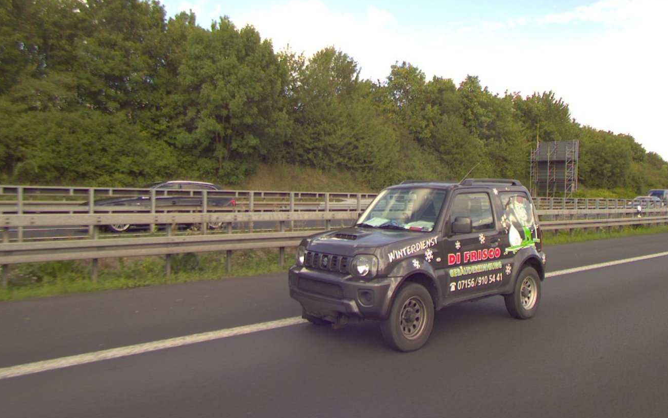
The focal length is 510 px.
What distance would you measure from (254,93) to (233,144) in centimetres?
367

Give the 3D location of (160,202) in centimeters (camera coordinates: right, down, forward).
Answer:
(-490, -17, 1429)

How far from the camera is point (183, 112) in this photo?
3414cm

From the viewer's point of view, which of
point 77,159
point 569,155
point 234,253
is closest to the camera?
point 234,253

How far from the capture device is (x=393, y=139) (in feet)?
144

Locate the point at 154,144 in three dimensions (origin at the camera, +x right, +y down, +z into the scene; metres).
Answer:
(-11.10, -3.85, 31.32)

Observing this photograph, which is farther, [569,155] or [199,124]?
[569,155]

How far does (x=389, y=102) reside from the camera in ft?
168

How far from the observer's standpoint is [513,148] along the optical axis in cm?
5638

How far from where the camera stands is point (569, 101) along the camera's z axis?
219ft

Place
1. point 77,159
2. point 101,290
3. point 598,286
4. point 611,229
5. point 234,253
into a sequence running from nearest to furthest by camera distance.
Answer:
point 101,290, point 598,286, point 234,253, point 611,229, point 77,159

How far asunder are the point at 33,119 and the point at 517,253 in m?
27.4

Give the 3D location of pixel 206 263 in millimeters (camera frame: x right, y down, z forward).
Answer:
(-2903, 1176, 11543)

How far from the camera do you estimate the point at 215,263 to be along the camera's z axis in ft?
36.0

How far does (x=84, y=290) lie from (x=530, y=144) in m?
55.8

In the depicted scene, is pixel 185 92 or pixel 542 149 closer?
pixel 185 92

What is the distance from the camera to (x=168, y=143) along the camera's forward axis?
1269 inches

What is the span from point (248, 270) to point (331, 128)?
30.9 meters

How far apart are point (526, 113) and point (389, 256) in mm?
68619

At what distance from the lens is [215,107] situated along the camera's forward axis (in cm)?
3072

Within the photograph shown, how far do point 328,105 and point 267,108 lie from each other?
9.29 metres

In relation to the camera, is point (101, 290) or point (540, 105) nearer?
point (101, 290)

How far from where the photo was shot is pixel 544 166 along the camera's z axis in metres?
60.4
